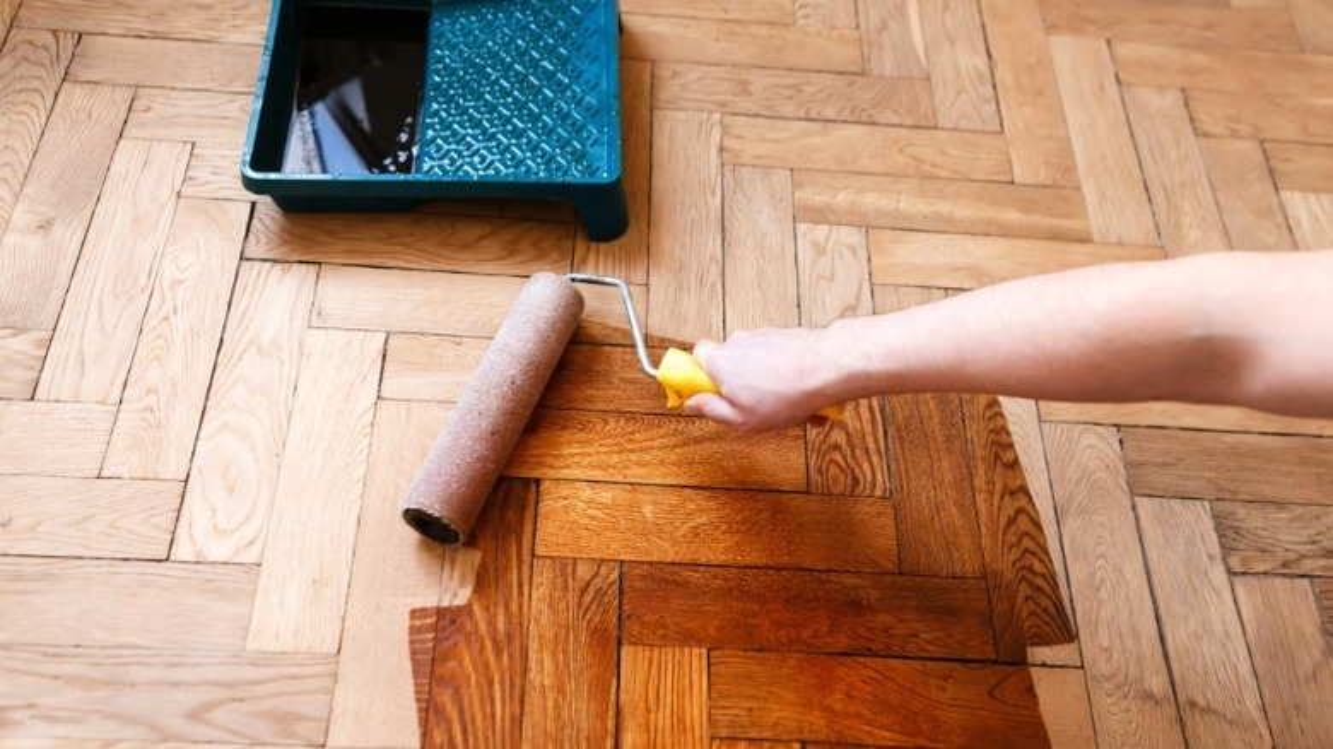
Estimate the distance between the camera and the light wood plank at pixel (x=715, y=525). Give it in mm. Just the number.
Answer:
1194
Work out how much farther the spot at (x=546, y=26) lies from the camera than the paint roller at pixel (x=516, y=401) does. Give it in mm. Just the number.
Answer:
204
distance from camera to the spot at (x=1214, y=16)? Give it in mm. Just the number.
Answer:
1510
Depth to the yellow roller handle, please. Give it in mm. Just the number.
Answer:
1115
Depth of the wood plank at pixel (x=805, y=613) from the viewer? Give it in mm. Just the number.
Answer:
1168
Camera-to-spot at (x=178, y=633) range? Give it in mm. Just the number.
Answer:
1127
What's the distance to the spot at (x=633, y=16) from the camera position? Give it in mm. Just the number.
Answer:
1466
